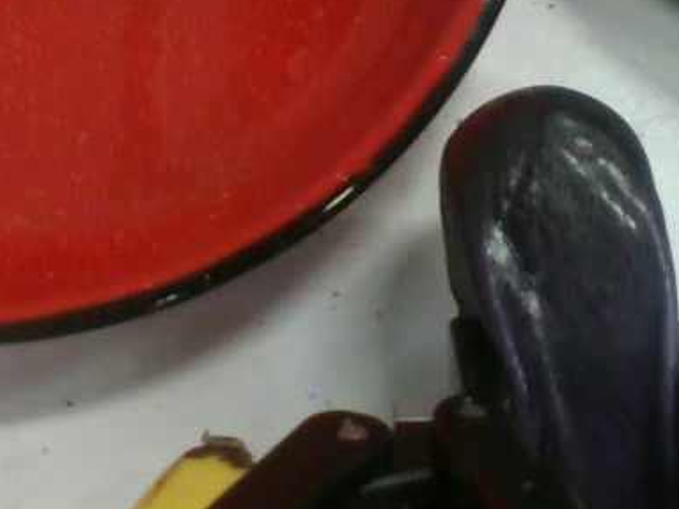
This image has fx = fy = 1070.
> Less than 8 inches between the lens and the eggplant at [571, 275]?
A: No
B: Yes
B
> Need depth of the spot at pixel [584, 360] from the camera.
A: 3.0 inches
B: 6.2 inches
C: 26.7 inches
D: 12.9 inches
B
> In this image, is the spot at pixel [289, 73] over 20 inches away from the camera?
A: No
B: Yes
A
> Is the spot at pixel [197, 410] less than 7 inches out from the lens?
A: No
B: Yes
A
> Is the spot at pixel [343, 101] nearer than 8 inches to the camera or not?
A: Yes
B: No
B
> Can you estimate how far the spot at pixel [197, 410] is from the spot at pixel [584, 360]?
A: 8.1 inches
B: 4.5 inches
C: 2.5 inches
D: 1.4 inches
B
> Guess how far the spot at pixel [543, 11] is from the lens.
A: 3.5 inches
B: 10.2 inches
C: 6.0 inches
B
